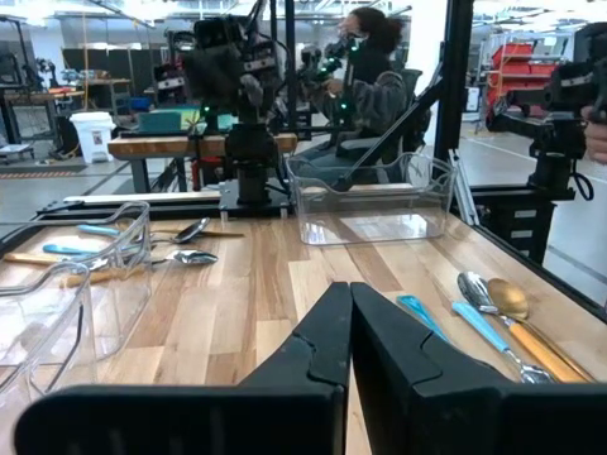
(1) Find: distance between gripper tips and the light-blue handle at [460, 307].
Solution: 14.7 inches
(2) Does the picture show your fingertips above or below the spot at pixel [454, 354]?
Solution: above
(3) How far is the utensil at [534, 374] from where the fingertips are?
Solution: 12.5 inches
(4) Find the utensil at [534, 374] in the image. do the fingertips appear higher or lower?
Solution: higher
